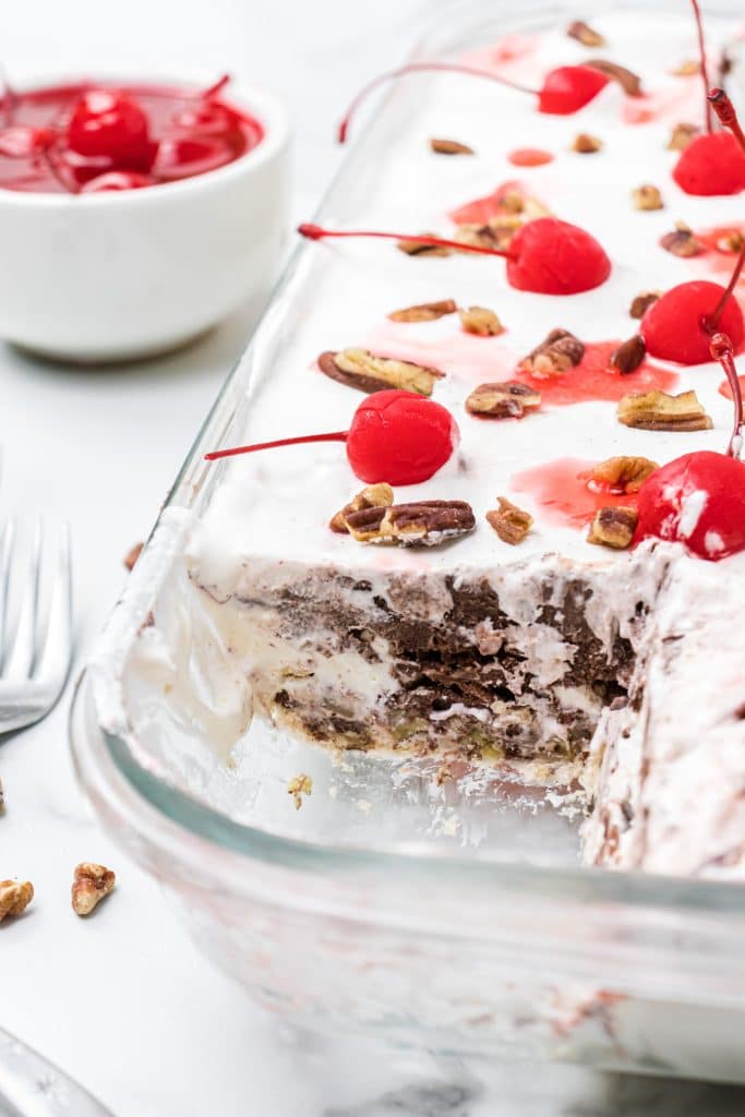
Give me the longest visible dimension of the maraschino cherry near (525,254). [inches] Round it. Leave out the unit.

2

